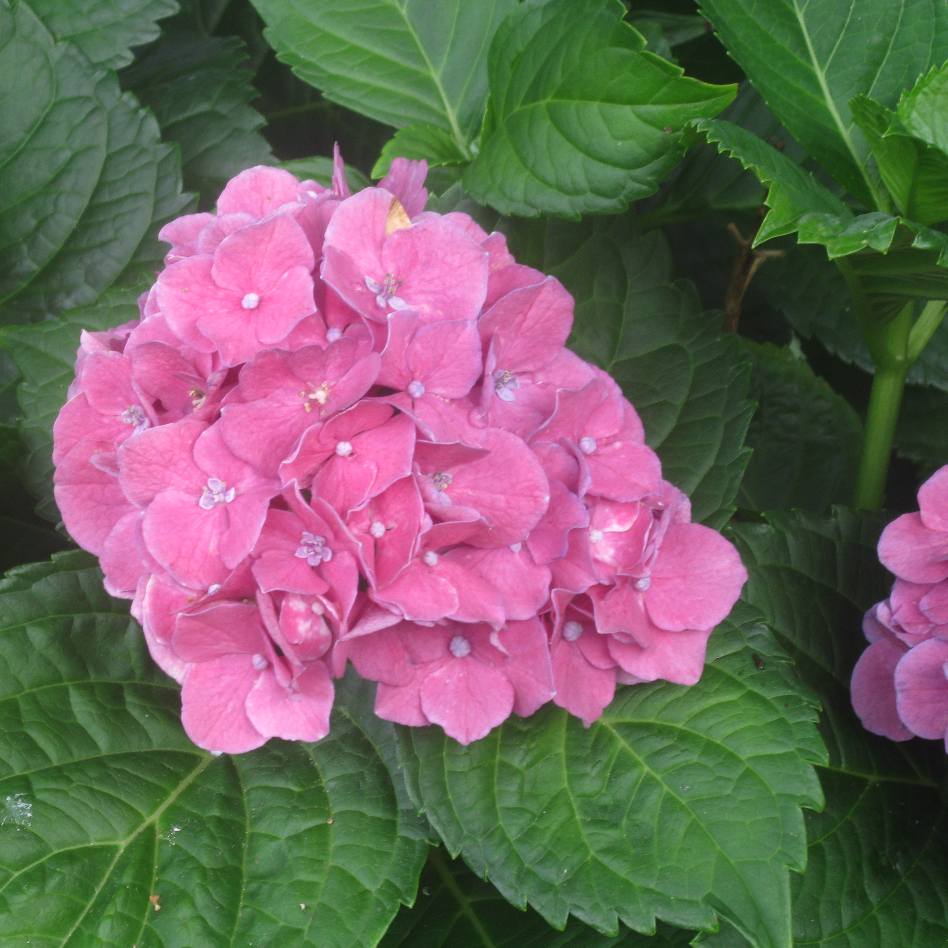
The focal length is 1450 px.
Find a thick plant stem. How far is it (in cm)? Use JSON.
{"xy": [879, 436], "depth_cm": 38.6}
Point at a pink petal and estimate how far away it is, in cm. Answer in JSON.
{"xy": [693, 579], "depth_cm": 31.3}
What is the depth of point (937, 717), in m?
0.329
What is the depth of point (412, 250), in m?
0.302
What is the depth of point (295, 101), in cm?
46.7
